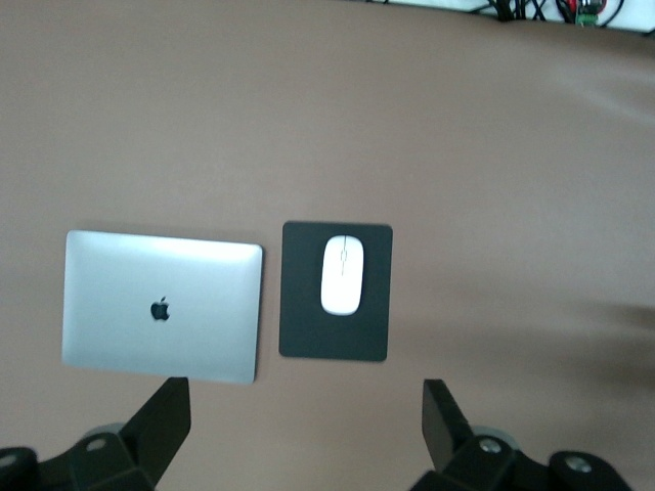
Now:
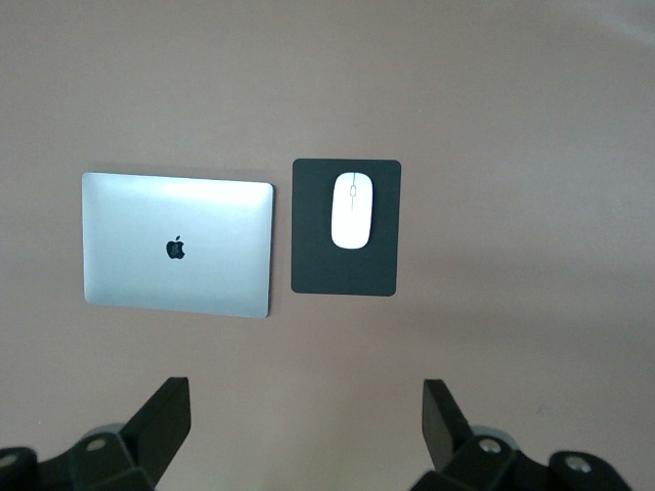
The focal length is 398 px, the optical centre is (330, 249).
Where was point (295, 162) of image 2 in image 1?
[285, 224]
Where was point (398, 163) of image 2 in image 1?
[390, 227]
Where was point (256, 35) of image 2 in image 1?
[249, 99]
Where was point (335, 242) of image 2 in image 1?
[324, 307]
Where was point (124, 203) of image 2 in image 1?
[109, 262]
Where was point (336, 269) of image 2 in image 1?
[325, 334]
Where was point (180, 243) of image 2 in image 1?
[165, 305]
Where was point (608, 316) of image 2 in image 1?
[606, 386]
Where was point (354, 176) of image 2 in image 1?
[345, 240]
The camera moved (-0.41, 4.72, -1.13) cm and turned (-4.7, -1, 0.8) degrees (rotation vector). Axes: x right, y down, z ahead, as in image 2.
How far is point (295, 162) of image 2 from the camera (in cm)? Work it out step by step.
In image 1: (285, 224)
Lens distortion: small
Without the rotation = (285, 224) rotated by (4.7, 1, -0.8) degrees = (291, 192)
Shift in y = 192 - 162 = 30 px
Pixels from centre = 192 - 249 = -57 px
Depth = (focal length * move down - pixels from centre * move ahead) / shift = (398 * 4.72 - (-57) * (-1.13)) / 30 = (1878.56 - 64.41) / 30 = 1814.15 / 30 = 60.5 cm
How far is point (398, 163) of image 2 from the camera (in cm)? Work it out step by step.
In image 1: (390, 227)
Lens distortion: small
Without the rotation = (390, 227) rotated by (4.7, 1, -0.8) degrees = (397, 193)
Shift in y = 193 - 163 = 30 px
Pixels from centre = 193 - 249 = -56 px
Depth = (focal length * move down - pixels from centre * move ahead) / shift = (398 * 4.72 - (-56) * (-1.13)) / 30 = (1878.56 - 63.28) / 30 = 1815.28 / 30 = 60.5 cm
